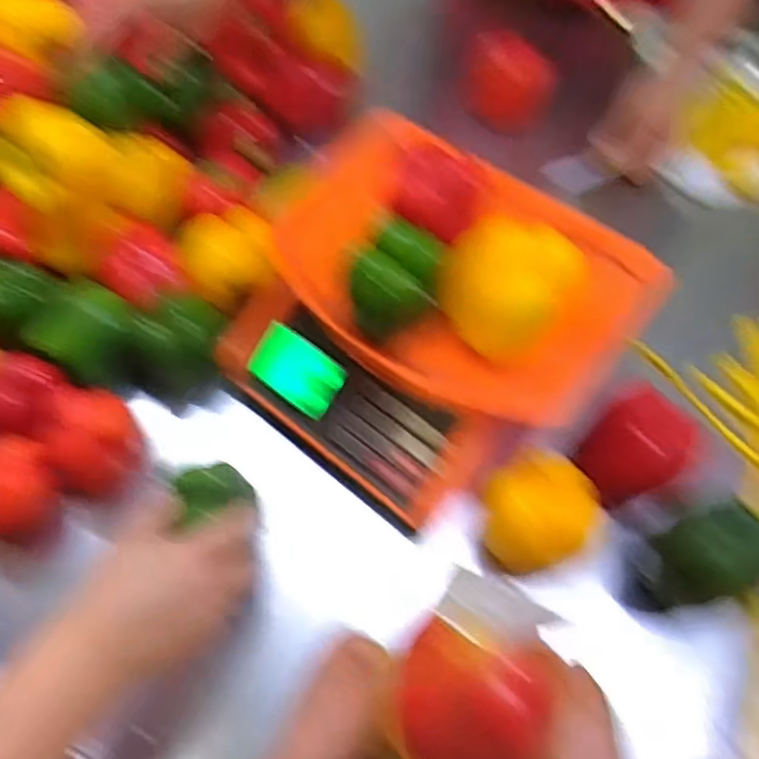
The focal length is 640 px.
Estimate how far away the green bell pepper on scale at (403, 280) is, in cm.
46.2
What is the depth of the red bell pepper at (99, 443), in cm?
54.0
